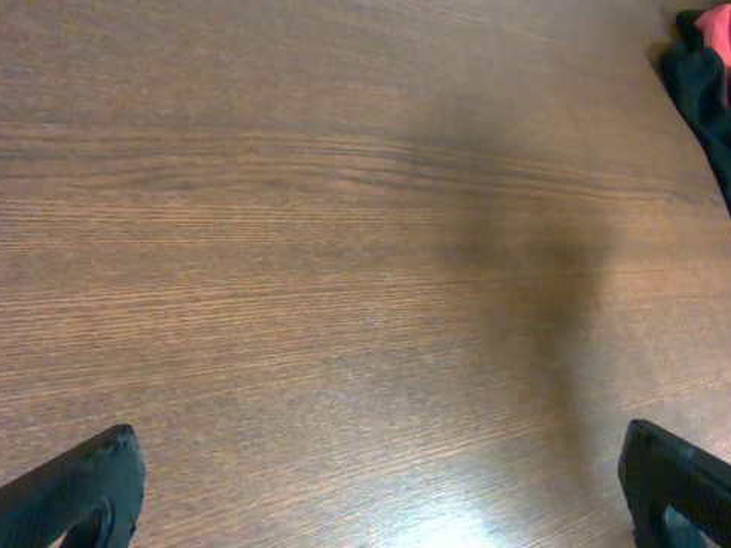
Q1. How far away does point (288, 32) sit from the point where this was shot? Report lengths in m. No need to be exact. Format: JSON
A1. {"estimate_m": 0.34}

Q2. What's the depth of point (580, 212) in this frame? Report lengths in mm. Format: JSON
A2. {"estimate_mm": 421}

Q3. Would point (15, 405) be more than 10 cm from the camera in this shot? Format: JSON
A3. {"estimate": true}

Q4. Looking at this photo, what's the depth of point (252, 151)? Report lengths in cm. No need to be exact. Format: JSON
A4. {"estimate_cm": 30}

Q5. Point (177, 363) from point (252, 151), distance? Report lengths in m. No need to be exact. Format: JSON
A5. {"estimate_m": 0.13}

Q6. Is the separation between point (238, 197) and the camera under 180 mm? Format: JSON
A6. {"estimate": false}

